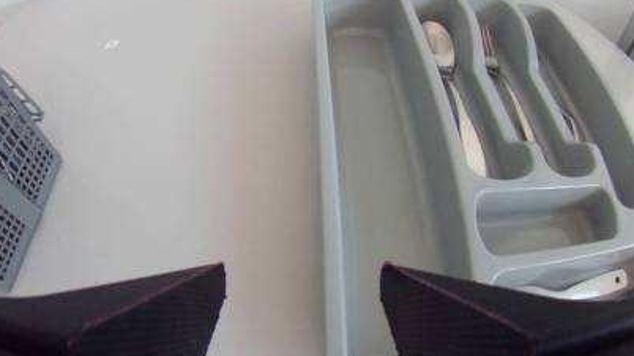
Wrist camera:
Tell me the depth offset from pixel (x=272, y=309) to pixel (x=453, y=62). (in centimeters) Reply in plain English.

11.0 centimeters behind.

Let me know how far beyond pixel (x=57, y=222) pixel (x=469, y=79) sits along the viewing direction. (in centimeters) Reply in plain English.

Roughly 6.0 centimeters.

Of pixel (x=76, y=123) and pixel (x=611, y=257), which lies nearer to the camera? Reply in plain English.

I'd say pixel (x=611, y=257).

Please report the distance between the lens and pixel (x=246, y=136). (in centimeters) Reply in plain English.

28.9 centimeters from the camera.

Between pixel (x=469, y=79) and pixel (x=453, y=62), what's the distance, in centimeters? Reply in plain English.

About 2.9 centimeters.

